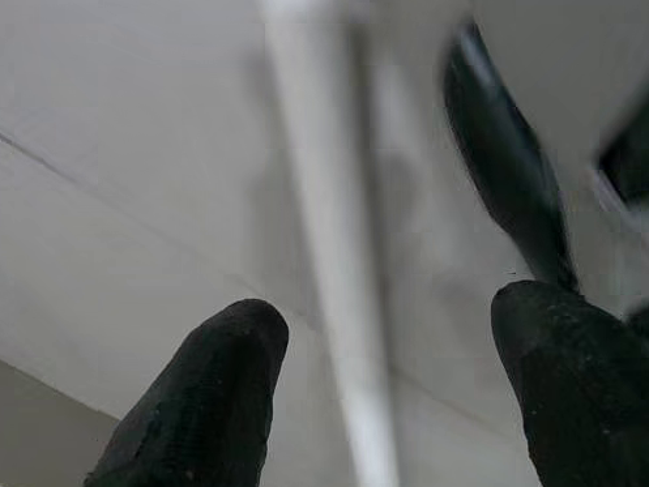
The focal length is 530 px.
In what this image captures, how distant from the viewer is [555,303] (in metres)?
0.079

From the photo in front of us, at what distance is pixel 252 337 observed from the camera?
0.280 ft

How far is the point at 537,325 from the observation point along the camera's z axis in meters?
0.076

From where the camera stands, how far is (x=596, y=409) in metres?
0.065

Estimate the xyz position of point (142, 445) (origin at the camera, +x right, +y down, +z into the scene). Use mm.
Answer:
(-21, 24, 63)

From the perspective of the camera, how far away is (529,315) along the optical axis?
8.1cm

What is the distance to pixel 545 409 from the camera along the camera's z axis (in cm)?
7.7

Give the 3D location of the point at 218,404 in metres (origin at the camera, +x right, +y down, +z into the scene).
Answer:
(-0.014, 0.021, 0.070)

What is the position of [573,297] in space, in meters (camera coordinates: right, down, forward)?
(0.039, 0.008, 0.081)

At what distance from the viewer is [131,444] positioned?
6.4 cm

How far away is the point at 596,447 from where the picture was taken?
0.210 ft

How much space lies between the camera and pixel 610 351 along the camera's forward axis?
65 millimetres
